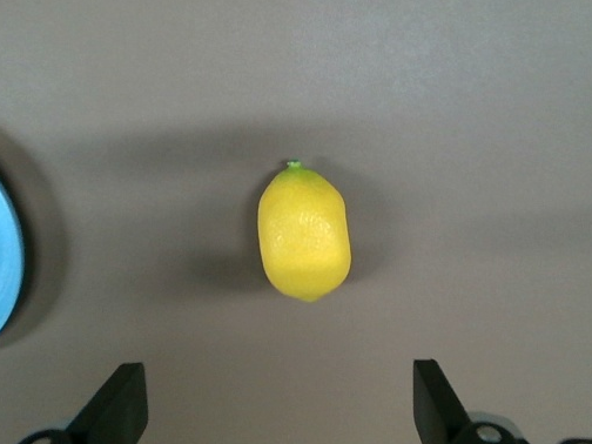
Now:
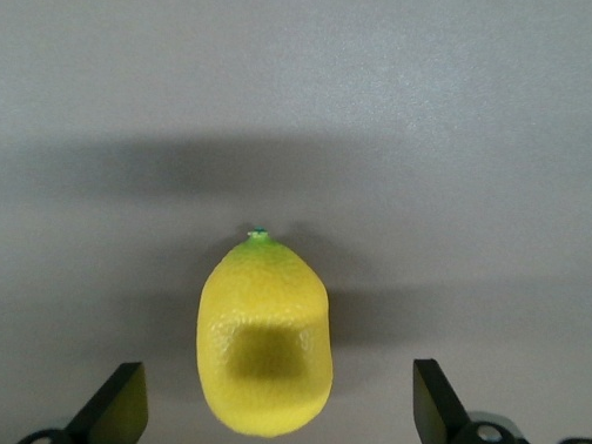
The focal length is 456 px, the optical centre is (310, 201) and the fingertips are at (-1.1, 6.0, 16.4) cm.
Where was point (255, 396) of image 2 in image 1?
[301, 266]
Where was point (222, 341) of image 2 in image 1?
[277, 230]
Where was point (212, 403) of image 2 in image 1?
[271, 274]
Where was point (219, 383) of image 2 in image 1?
[277, 258]
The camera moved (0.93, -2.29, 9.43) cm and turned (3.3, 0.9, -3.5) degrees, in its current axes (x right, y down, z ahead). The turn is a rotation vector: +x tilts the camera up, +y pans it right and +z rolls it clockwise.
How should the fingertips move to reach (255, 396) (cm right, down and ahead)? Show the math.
Match in image 1: (301, 266)
Lens distortion: small
Without the rotation = (301, 266) rotated by (-3.3, -0.9, 3.5) degrees = (289, 292)
Parallax in y = 292 − 396 = -104 px
Pixels from centre = 292 − 201 = 91 px
Depth = (focal length × move down − pixels from centre × move ahead) ÷ parallax = (456 × (-2.29) − 91 × 9.43) ÷ (-104) = (-1044.24 − 858.13) ÷ (-104) = -1902.37 ÷ (-104) = 18.3 cm
Right of the camera = (x − centre x) × depth ÷ focal length = (255 − 310) × 18.3 ÷ 456 = -2.2 cm
Down from the camera = (y − centre y) × depth ÷ focal length = (396 − 201) × 18.3 ÷ 456 = 7.8 cm
From the fingertips = (right, down, depth) − fingertips = (-2.2, 7.8, 18.3) − (-1.1, 6.0, 16.4) = (-1.1, 1.8, 1.9) cm
Between the fingers? no
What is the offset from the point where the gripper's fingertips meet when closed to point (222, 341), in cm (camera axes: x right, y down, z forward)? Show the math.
Match in image 1: (277, 230)
Lens distortion: small
Without the rotation = (277, 230) rotated by (-3.3, -0.9, 3.5) degrees = (267, 254)
Parallax in y = 254 − 341 = -87 px
Pixels from centre = 254 − 201 = 53 px
Depth = (focal length × move down − pixels from centre × move ahead) ÷ parallax = (456 × (-2.29) − 53 × 9.43) ÷ (-87) = (-1044.24 − 499.79) ÷ (-87) = -1544.03 ÷ (-87) = 17.7 cm
Right of the camera = (x − centre x) × depth ÷ focal length = (222 − 310) × 17.7 ÷ 456 = -3.4 cm
Down from the camera = (y − centre y) × depth ÷ focal length = (341 − 201) × 17.7 ÷ 456 = 5.4 cm
From the fingertips = (right, down, depth) − fingertips = (-3.4, 5.4, 17.7) − (-1.1, 6.0, 16.4) = (-2.3, -0.6, 1.3) cm
Between the fingers? maybe
